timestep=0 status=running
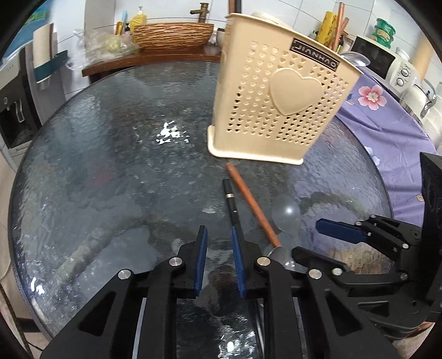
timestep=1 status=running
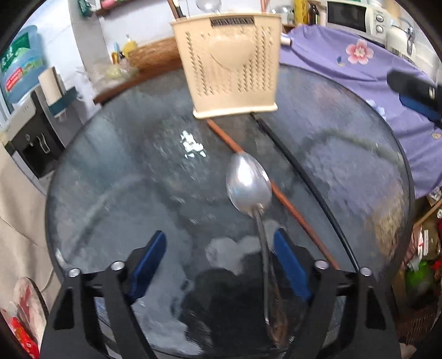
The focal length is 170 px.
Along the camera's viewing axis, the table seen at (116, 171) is 8.0 inches out.
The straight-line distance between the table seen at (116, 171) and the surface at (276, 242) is 8.4 inches.
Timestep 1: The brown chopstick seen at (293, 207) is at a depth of 5.5 inches.
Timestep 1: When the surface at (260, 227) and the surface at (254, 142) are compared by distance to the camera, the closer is the surface at (260, 227).
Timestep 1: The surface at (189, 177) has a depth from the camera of 7.0 inches.
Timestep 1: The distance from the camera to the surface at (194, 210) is 6.0 inches.
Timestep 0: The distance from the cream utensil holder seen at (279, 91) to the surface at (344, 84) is 3.0 inches.
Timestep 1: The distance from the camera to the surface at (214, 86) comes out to 8.1 inches.
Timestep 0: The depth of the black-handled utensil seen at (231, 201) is 6.5 inches.
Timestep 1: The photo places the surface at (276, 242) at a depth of 4.1 inches.
